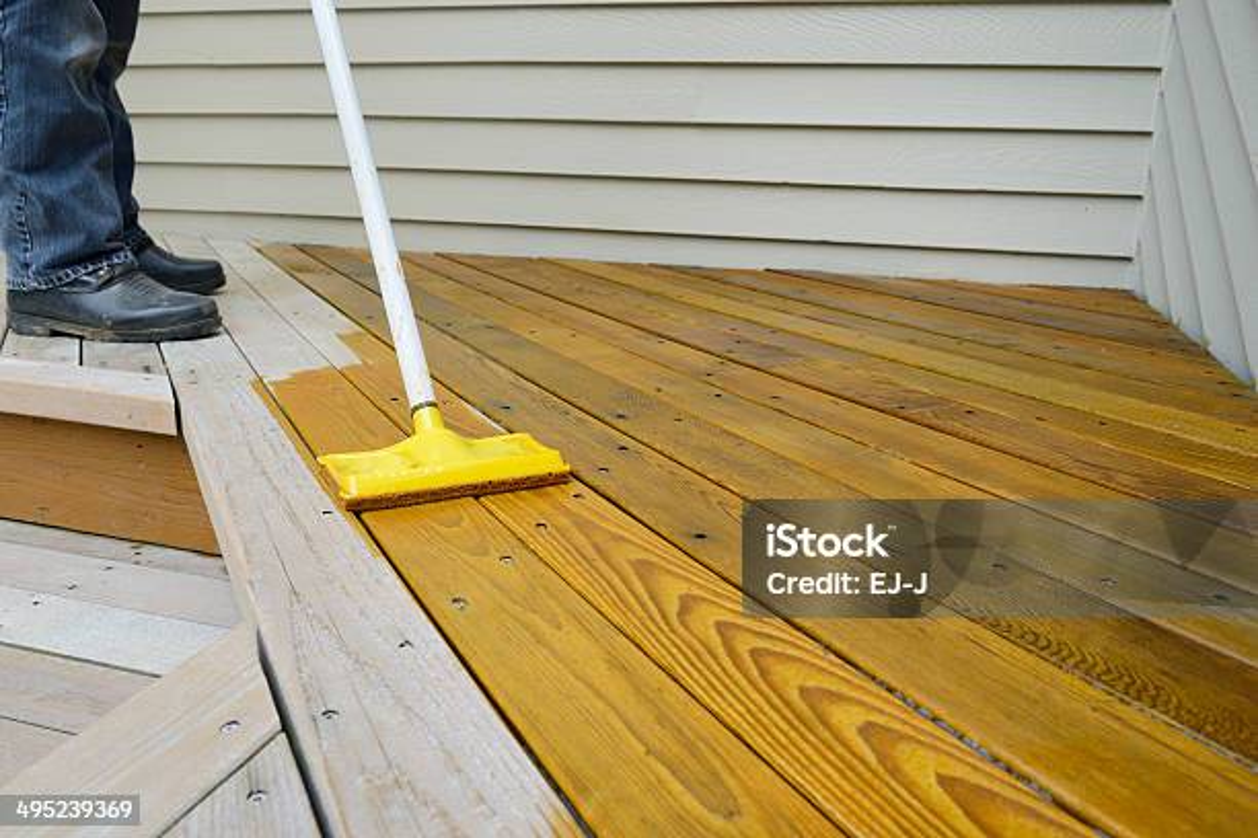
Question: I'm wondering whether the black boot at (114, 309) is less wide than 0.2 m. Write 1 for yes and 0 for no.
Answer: 1

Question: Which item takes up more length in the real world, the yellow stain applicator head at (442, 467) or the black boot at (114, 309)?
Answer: The black boot is bigger.

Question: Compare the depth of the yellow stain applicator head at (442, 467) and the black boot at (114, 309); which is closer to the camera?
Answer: Closer: the yellow stain applicator head

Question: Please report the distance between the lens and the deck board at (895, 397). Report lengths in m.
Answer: About 2.43 m.

